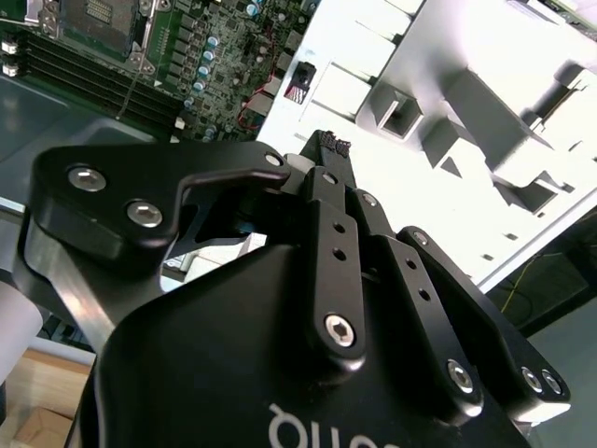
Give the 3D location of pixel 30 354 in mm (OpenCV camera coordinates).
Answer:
(-736, 364, 1010)

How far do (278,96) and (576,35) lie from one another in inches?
11.16

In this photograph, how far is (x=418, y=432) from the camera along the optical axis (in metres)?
0.068

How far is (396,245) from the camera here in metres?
0.109

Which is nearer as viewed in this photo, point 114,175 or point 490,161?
point 114,175

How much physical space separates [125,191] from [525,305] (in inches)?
80.30

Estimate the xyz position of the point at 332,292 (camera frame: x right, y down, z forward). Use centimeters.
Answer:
(0.7, 1.4, 7.7)

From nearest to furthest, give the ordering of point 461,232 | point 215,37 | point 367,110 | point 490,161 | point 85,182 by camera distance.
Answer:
point 85,182 → point 490,161 → point 215,37 → point 367,110 → point 461,232

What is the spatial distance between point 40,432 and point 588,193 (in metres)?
1.398

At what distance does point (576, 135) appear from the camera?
1.118 ft

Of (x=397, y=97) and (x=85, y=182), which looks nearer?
(x=85, y=182)

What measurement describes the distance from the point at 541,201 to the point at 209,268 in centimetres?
32.6

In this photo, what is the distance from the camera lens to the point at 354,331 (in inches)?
2.81

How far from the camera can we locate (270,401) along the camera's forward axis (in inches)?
2.37

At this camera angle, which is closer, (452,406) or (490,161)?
(452,406)

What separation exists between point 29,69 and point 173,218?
0.355 m

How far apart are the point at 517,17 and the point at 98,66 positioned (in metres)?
0.356

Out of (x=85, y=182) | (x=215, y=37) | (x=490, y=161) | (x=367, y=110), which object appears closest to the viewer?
(x=85, y=182)

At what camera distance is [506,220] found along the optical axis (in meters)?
0.434

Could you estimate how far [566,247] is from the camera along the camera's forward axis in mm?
1463

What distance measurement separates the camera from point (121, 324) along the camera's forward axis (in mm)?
61

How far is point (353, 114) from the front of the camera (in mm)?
362

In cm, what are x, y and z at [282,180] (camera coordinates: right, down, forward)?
(-0.4, -1.3, 11.6)
